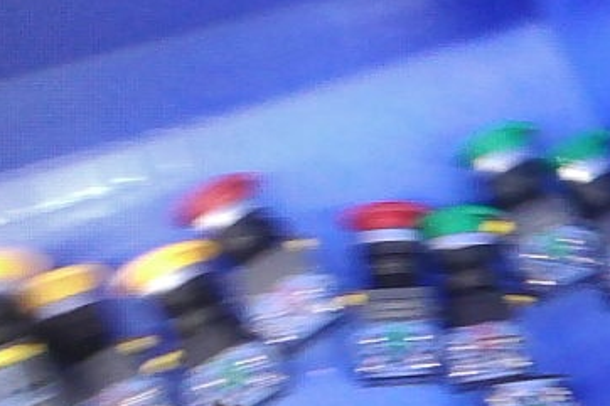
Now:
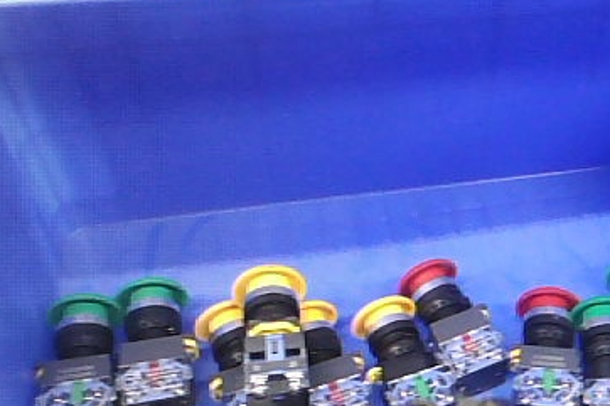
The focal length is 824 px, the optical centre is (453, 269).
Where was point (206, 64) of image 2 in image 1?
out of view
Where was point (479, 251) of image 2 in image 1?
[285, 131]
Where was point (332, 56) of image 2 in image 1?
out of view
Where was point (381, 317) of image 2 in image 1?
[159, 277]
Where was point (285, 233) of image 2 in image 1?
[0, 137]
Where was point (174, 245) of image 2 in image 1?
out of view
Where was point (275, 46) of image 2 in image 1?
out of view
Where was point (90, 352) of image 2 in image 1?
out of view
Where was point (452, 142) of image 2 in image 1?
out of view
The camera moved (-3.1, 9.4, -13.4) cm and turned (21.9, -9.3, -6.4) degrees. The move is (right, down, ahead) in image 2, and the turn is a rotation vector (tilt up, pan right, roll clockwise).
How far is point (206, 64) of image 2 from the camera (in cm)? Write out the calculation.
In image 1: out of view, so can't triangulate
Depth by eye ≈ 45.4 cm
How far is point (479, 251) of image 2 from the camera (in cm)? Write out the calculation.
In image 1: (285, 131)
Lens distortion: small
Corrected for the turn = (285, 131) rotated by (-21.9, 9.3, 6.4) degrees = (420, 439)
Disparity in y = 439 - 251 = 188 px
Pixels from centre = 439 - 269 = 170 px
Depth = (focal length * move down - pixels from centre * move ahead) / disparity = (824 * 9.4 - 170 * (-13.4)) / 188 = (7745.6 - (-2278)) / 188 = 10023.6 / 188 = 53.3 cm
